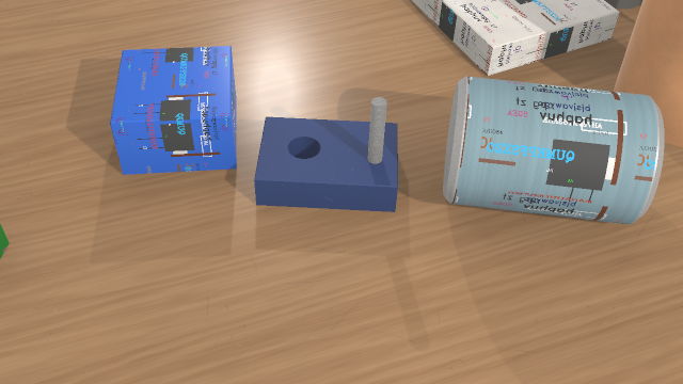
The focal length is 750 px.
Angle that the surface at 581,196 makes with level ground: 87 deg
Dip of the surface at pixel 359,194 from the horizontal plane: 90 deg
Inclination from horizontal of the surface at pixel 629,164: 53 deg
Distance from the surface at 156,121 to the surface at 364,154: 12.3 cm
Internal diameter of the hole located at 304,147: 2.0 cm
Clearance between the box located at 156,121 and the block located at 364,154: 1.6 cm
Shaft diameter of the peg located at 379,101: 0.9 cm
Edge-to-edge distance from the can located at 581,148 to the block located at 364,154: 2.7 cm
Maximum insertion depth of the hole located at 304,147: 1.6 cm
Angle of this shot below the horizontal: 46 deg
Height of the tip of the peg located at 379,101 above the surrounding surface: 4.3 cm
